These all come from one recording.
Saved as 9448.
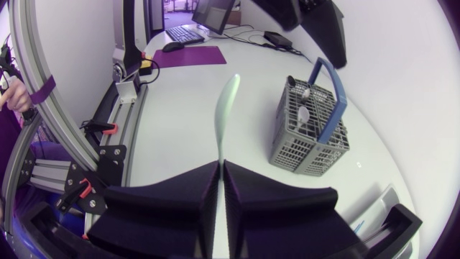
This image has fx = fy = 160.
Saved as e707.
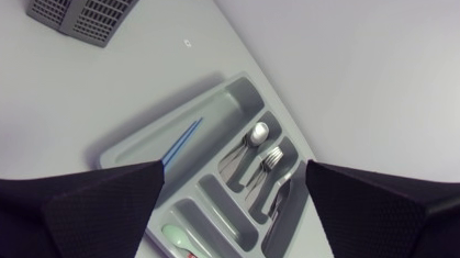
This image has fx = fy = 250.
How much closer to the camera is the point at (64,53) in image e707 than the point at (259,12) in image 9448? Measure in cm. 110.8 centimetres.
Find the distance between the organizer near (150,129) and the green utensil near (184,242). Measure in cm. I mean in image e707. 14.5 centimetres.
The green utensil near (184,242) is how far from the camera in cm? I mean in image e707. 28.8 centimetres.
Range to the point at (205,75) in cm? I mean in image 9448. 61.4 centimetres.
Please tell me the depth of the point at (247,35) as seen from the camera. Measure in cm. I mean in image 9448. 111.6 centimetres.
